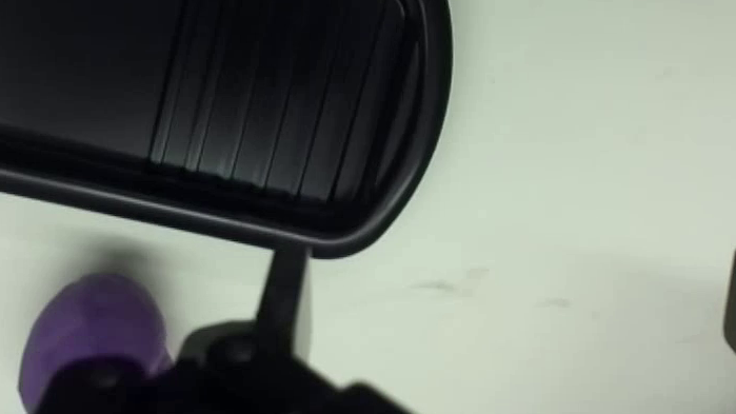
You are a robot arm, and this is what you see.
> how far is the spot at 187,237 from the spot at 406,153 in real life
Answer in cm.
12.1 cm.
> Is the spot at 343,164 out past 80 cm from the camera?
No.
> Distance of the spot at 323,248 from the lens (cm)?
38.5 cm.
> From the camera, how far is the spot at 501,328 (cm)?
43.7 cm.
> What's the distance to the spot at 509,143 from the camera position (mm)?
413 mm.
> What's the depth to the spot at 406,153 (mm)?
379 mm.
